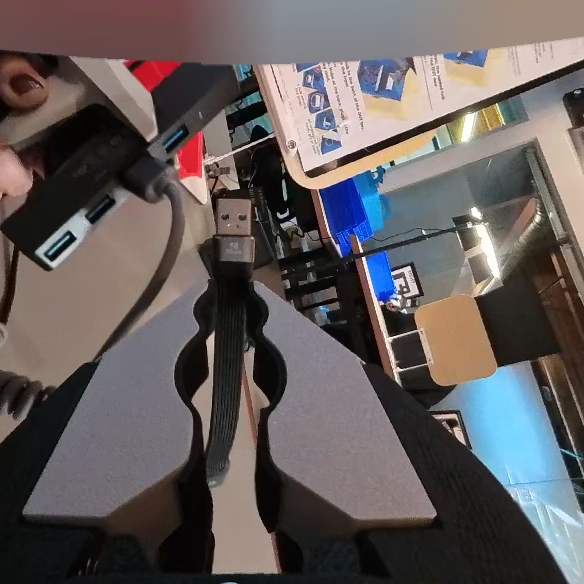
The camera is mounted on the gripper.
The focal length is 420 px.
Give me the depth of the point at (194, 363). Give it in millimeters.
From where the picture was taken, the point at (194, 363) is about 100 millimeters away.
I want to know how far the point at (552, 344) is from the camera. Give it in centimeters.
The z-distance from the camera to the point at (552, 344) is 156.0 centimeters.
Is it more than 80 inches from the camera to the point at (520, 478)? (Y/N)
Y
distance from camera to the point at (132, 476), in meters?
From the viewpoint of this photo, the point at (132, 476) is 0.065 meters away.
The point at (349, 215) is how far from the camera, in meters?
Relative to the camera, the point at (349, 215) sits at a depth of 2.091 meters.
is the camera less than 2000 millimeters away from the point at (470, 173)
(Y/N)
N
